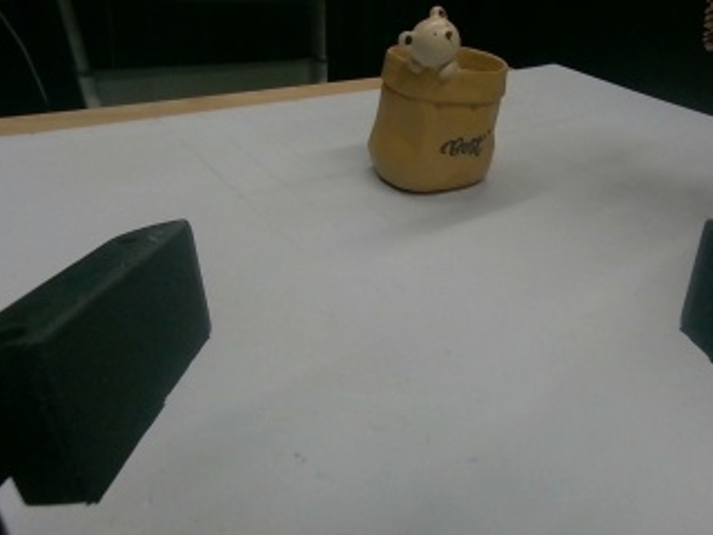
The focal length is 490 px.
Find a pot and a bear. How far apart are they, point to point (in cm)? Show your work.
Pot: at (435, 117), depth ≈ 28.5 cm
Bear: at (433, 36), depth ≈ 25.5 cm
Offset in the image plane ≈ 3.3 cm
Depth offset = 28.5 - 25.5 = 3.0 cm
Straight-line distance = sqrt(offset in the image plane^2 + depth offset^2) = sqrt(3.3^2 + 3.0^2) = 4.5 cm
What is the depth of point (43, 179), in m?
0.280
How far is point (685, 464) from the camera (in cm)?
16.9
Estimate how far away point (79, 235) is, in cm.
23.9
